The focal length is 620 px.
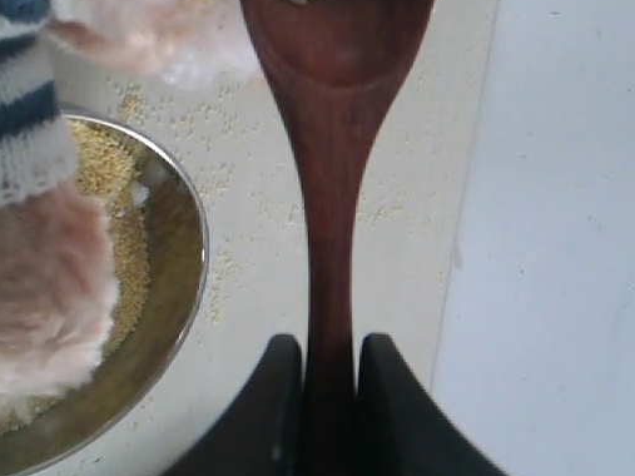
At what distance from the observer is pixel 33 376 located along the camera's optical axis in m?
0.118

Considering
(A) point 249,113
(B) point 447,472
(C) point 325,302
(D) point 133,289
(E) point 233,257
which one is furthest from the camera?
(E) point 233,257

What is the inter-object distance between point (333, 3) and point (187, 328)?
191 mm

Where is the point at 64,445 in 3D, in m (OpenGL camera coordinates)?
(-0.099, -0.081, -0.249)

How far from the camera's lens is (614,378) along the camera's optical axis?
490 mm

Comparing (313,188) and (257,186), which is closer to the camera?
(313,188)

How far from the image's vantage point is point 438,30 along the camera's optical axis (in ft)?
1.418

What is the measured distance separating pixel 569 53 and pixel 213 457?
452 mm

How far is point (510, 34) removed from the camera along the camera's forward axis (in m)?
0.477

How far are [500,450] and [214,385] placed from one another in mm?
330

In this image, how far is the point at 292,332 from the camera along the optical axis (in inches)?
16.90

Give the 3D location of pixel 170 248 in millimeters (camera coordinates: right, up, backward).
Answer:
(-63, -4, -268)

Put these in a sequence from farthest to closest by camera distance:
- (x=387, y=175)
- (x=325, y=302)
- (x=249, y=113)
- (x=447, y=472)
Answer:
(x=387, y=175)
(x=249, y=113)
(x=325, y=302)
(x=447, y=472)

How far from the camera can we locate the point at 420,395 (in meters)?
0.093

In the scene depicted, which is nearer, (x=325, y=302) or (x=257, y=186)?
(x=325, y=302)

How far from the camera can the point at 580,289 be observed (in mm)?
490

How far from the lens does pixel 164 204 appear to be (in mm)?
259

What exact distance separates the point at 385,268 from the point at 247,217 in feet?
0.536

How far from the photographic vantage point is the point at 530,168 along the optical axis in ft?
1.621

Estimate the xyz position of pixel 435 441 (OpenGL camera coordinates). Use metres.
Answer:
(0.015, -0.026, -0.081)

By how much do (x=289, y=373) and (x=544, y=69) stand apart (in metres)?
0.434

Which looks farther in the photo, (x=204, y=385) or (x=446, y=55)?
(x=446, y=55)

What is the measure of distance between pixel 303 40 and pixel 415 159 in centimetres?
37.2
